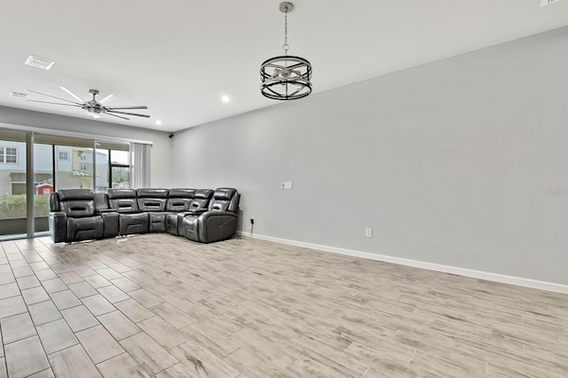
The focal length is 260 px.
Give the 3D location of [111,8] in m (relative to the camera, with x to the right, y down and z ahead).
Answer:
(-1.56, -1.63, 2.33)

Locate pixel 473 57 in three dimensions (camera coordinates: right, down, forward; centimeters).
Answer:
(231, -161, 325)

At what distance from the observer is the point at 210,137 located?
6718 millimetres

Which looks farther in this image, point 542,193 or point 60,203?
point 60,203

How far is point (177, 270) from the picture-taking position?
3.39m

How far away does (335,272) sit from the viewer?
3382mm

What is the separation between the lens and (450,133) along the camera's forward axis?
339cm

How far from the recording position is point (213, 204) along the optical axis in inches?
234

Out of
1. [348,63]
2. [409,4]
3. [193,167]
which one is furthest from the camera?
[193,167]

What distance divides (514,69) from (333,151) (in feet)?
7.82

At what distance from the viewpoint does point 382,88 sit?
3922 mm

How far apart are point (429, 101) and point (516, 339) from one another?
9.16 feet

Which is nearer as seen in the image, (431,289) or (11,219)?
(431,289)

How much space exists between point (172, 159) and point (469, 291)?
25.7ft

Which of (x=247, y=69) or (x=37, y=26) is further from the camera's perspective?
(x=247, y=69)

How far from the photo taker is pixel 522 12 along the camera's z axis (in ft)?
8.33

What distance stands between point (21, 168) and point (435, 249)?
793cm

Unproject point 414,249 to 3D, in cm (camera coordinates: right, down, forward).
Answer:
(180, 83, 363)

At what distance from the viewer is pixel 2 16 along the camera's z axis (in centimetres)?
242

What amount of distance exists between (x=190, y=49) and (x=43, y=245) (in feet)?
15.3

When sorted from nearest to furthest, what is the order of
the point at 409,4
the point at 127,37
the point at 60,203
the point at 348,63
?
the point at 409,4
the point at 127,37
the point at 348,63
the point at 60,203

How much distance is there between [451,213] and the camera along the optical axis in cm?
338

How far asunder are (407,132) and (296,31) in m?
2.06
